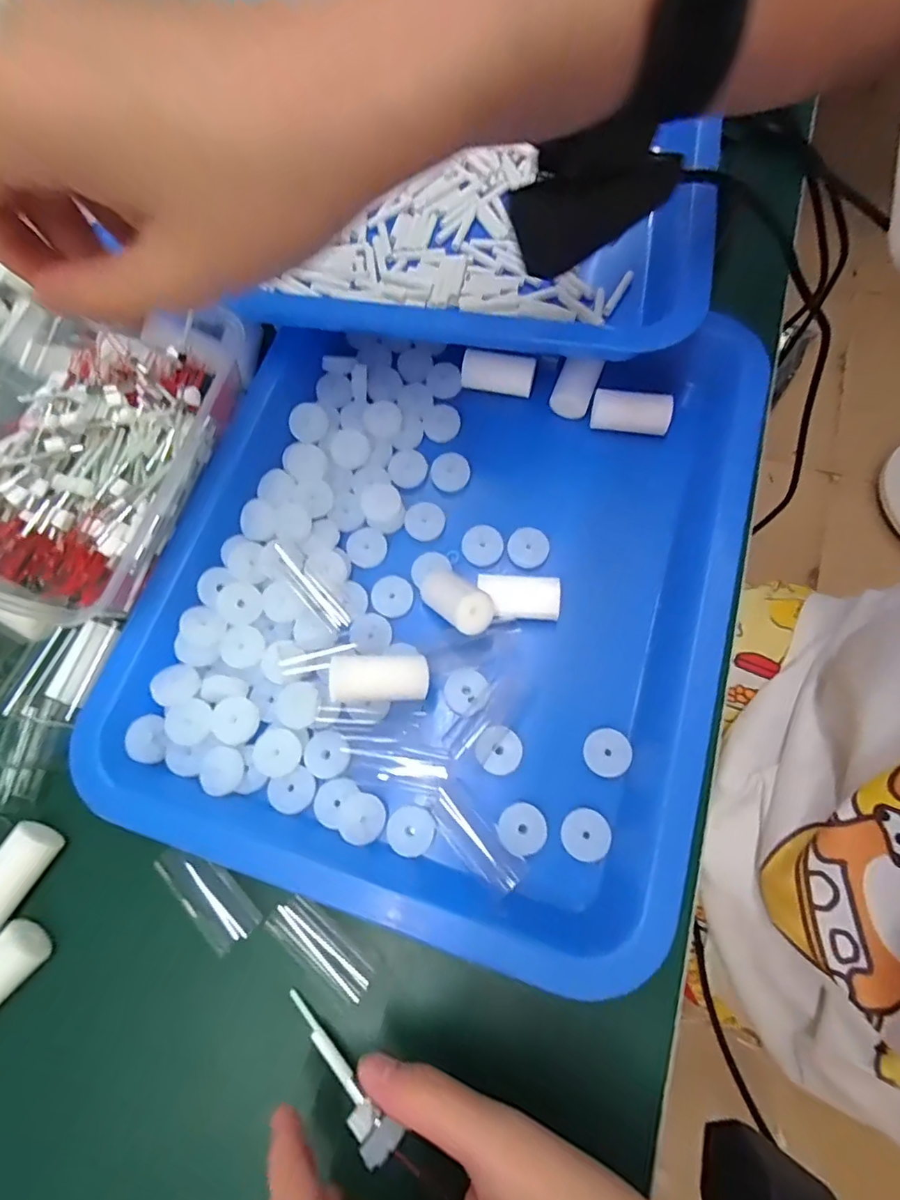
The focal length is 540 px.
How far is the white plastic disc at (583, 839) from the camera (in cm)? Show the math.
Edge pixels: (586, 807), (586, 863)
Actual size ≈ 2.4 cm
Size in the image = 863 - 807 = 56 px
Distance from the camera = focal length * actual size / size in the image = 540 * 2.4 / 56 = 23.1 cm
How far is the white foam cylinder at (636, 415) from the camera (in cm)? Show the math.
Edge pixels: (591, 408), (672, 417)
Actual size ≈ 4.5 cm
Size in the image = sqrt((672 - 591)^2 + (417 - 408)^2) = 81 px
Distance from the camera = focal length * actual size / size in the image = 540 * 4.5 / 81 = 30.0 cm
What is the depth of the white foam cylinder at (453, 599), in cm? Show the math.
Edge pixels: (427, 574), (489, 627)
Actual size ≈ 3.9 cm
Size in the image = sqrt((489 - 427)^2 + (627 - 574)^2) = 82 px
Distance from the camera = focal length * actual size / size in the image = 540 * 3.9 / 82 = 25.7 cm
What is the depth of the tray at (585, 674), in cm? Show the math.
Edge pixels: (84, 705), (720, 705)
Actual size ≈ 31.2 cm
Size in the image = 720 - 84 = 636 px
Distance from the camera = focal length * actual size / size in the image = 540 * 31.2 / 636 = 26.5 cm
